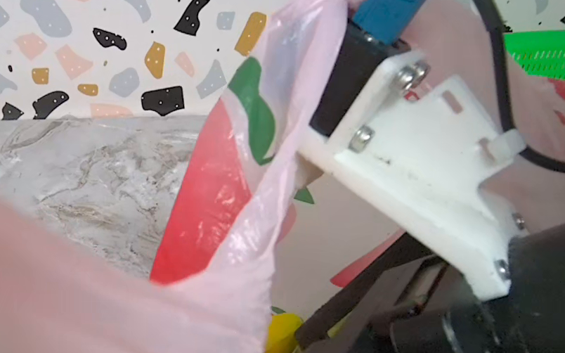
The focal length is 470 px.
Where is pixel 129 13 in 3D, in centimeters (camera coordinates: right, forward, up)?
(-17.9, 57.5, 18.0)

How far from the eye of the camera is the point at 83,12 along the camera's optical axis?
0.553 meters

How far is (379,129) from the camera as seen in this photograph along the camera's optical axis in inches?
6.00

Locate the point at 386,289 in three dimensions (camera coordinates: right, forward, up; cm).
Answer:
(2.8, 14.9, -3.1)

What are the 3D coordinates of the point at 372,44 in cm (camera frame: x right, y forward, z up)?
(2.1, 15.3, 3.1)

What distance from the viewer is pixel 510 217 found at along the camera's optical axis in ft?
0.526

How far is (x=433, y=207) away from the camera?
14.9 cm

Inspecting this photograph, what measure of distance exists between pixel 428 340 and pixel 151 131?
495mm

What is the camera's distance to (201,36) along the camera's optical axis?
625 mm

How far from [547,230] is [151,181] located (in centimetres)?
39.0

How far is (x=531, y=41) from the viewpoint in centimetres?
68.3

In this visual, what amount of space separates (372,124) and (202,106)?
539 mm

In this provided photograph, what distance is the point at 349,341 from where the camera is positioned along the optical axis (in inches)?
4.97

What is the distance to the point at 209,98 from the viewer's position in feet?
2.188

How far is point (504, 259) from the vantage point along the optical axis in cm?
14.9

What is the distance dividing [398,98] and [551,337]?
67 millimetres
